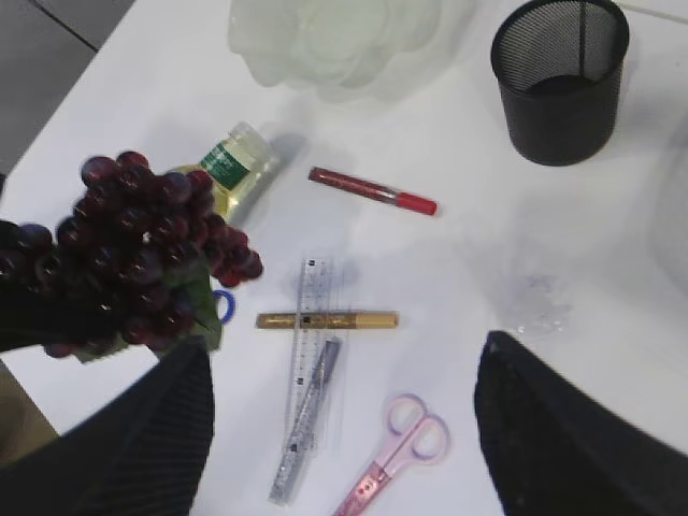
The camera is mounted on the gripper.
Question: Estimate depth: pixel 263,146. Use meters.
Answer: 0.517 meters

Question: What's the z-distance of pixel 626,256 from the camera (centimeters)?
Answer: 37.9 centimeters

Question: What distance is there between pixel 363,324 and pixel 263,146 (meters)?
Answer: 0.205 meters

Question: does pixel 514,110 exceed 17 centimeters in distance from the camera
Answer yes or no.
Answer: yes

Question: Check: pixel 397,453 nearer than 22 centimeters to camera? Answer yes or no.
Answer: no

